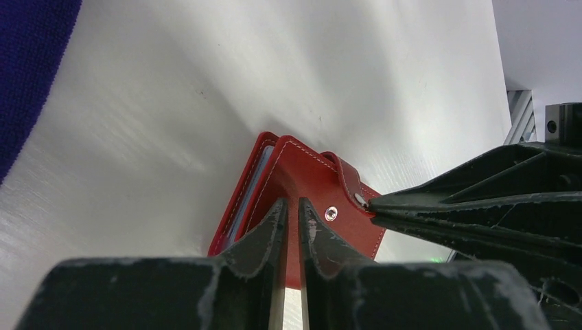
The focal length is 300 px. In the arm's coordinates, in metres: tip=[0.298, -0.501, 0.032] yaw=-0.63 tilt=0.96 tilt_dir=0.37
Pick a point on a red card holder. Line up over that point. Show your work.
Red card holder: pixel (300, 173)
Where the gripper would land: (268, 195)
Offset right in the image ≈ 0.005 m
Offset up in the image ≈ 0.014 m
Image right, in the arm's axes = (cos(yaw), sin(yaw)) = (cos(-0.63), sin(-0.63)) = (0.808, -0.589)
Image up, in the arm's axes = (-sin(yaw), cos(yaw)) = (0.589, 0.808)
Move = offset right × image right + offset up × image up = 0.005 × (0.808, -0.589) + 0.014 × (0.589, 0.808) = (0.012, 0.008) m
New position = tip + move = (0.298, -0.501) + (0.012, 0.008) = (0.310, -0.493) m
Distance to move = √(0.012² + 0.008²) = 0.014 m
Lined up already (within 0.02 m)? 0.014 < 0.02, so yes
